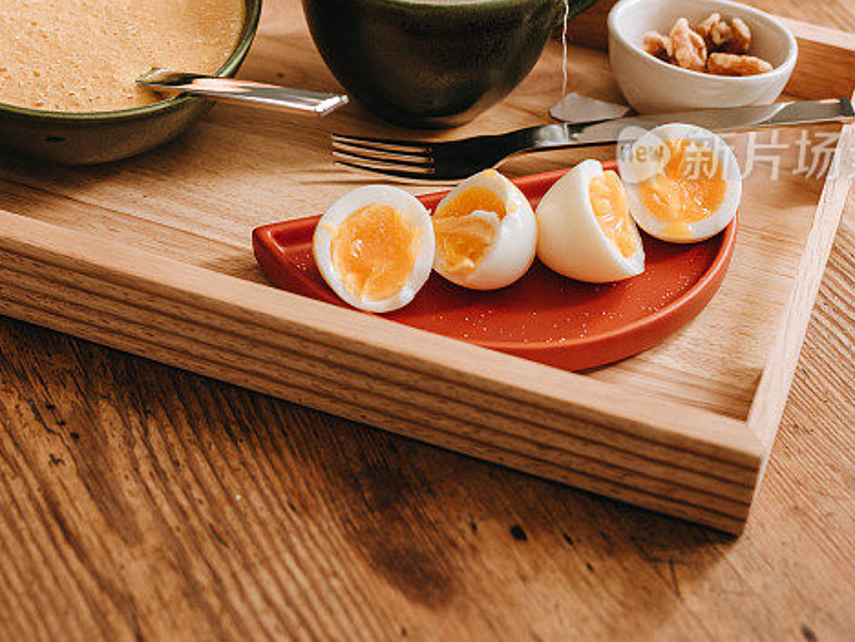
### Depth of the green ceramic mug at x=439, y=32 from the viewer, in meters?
0.723 m

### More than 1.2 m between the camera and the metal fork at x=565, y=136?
No

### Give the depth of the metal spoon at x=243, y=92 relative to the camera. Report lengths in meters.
0.732 m

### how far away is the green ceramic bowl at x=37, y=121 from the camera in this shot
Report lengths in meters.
0.709 m

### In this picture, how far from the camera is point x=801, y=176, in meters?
0.771 m

